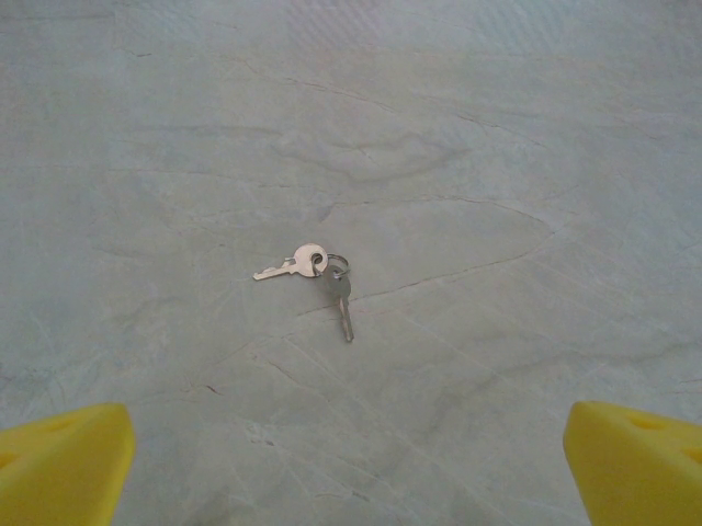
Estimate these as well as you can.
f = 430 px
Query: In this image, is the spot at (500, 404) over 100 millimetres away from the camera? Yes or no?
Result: Yes.
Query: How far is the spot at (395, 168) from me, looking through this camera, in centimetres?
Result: 21.2 centimetres.
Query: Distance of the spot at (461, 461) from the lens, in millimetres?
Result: 134 millimetres.
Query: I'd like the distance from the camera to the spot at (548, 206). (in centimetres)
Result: 19.9 centimetres.
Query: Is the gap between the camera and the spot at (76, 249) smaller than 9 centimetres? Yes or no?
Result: No.
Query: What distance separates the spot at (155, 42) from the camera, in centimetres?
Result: 28.0 centimetres.
